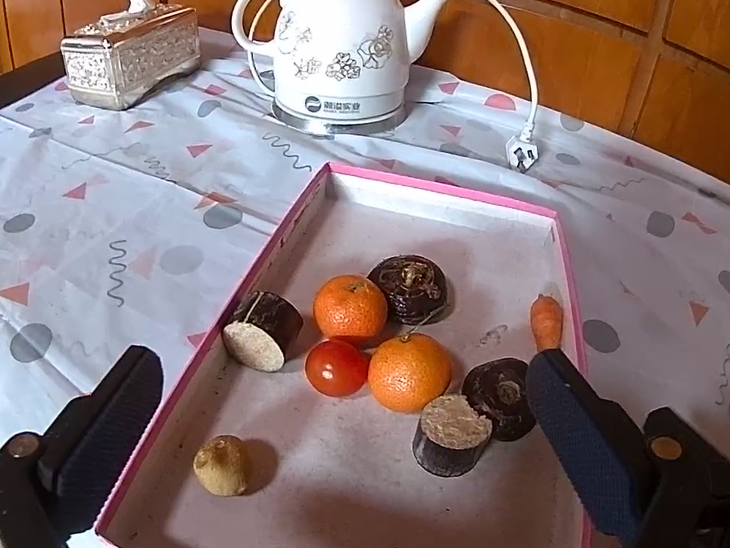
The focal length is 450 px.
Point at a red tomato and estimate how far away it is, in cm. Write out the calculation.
Pixel: (337, 368)
Edge pixels: (304, 364), (367, 371)
Size in pixels = √((367 - 304)² + (371 - 364)²) = 63 px
Actual size ≈ 3.1 cm
Depth = focal length × actual size / size in pixels = 450 × 3.1 / 63 = 22.1 cm
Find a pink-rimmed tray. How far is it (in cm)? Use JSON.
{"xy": [202, 352], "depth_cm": 20.0}
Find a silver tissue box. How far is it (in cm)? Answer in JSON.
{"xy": [132, 55], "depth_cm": 48.2}
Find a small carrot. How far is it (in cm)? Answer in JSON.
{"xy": [547, 321], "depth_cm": 24.3}
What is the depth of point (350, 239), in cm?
31.9
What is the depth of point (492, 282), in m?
0.291
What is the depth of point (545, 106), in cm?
51.8
